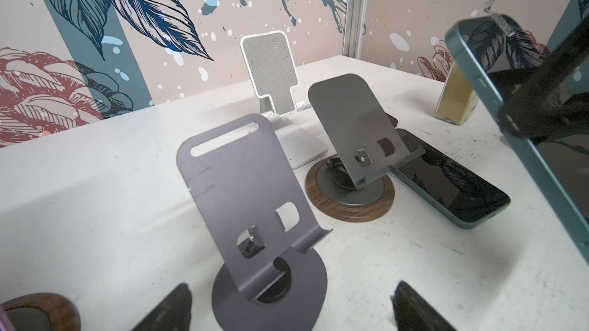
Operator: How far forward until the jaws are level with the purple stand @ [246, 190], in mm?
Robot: 49
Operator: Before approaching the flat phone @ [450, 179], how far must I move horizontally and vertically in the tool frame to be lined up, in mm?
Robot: right by 175, then down by 43
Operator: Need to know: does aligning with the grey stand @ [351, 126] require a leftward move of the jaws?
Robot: no
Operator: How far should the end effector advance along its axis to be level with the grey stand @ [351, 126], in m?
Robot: 0.136
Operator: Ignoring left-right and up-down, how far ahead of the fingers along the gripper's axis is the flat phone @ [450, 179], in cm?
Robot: 15.3
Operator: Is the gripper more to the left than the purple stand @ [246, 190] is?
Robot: no
